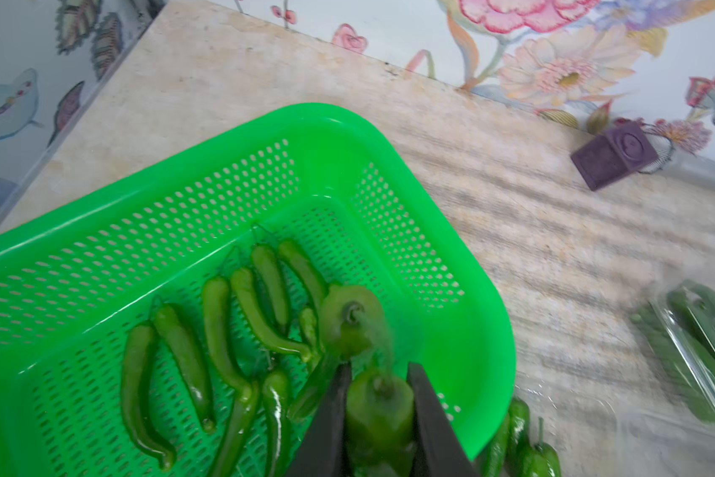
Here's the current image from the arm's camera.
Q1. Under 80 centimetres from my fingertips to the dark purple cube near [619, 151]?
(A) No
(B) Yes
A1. B

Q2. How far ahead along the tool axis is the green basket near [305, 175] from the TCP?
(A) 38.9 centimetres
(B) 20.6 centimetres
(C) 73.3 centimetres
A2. B

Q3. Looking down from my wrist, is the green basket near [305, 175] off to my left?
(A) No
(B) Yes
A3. B

